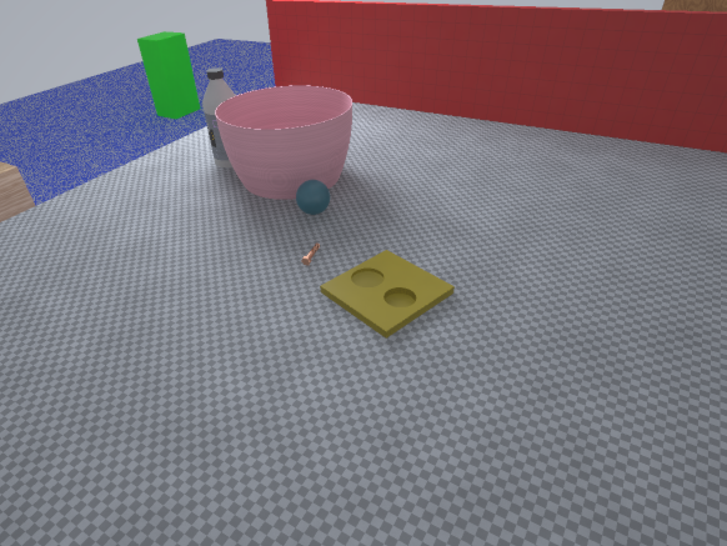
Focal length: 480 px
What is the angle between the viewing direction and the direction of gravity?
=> About 54°.
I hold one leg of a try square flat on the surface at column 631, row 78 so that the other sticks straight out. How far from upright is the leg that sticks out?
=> About 90°.
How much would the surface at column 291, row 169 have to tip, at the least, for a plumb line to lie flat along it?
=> About 12°.
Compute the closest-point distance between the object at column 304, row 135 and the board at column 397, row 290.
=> About 22 cm.
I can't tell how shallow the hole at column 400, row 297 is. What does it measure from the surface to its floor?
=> About 1 cm.
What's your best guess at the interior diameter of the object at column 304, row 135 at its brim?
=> About 24 cm.
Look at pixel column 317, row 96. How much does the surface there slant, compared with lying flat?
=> About 88°.
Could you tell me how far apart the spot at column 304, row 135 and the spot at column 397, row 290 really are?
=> About 31 cm.
